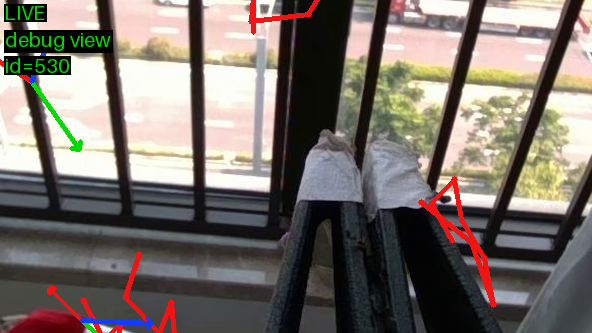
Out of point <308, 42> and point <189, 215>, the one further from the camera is point <189, 215>.
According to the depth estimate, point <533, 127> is 1019 mm from the camera.
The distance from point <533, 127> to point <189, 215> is 582 mm.
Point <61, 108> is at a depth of 1080 mm.
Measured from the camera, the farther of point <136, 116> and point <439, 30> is point <136, 116>.
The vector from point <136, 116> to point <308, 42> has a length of 321 mm.
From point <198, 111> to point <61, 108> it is 244 mm.
